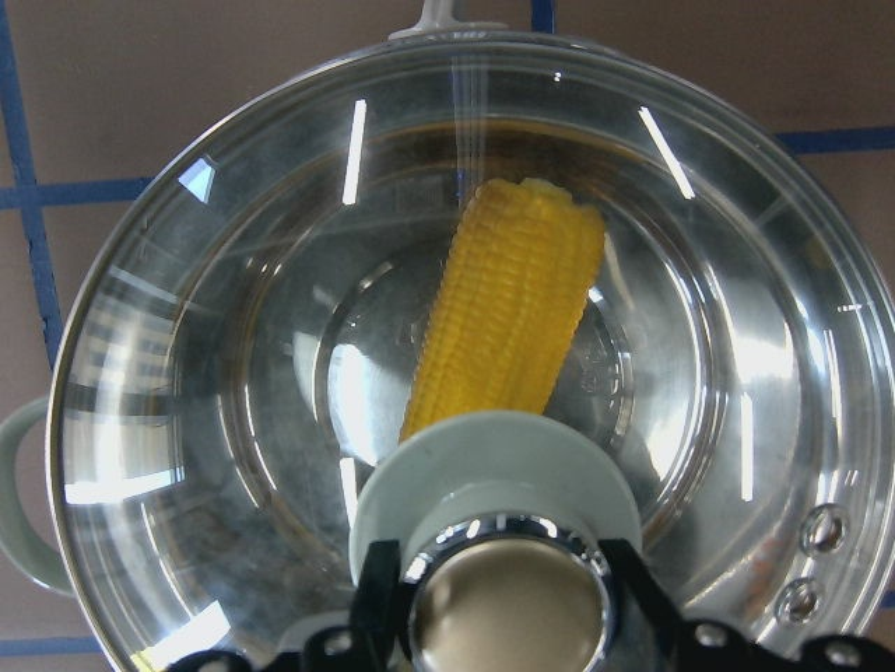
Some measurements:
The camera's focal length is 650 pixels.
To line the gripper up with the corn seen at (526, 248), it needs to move 0.012 meters to the right.
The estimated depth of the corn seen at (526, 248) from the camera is 0.207 meters.
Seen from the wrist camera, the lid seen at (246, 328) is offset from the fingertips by 0.086 meters to the left.
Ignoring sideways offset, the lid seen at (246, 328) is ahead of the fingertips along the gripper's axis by 0.081 meters.
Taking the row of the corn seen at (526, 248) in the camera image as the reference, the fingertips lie below it.
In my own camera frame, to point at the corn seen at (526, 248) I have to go up.
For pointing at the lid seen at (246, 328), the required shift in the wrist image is up.
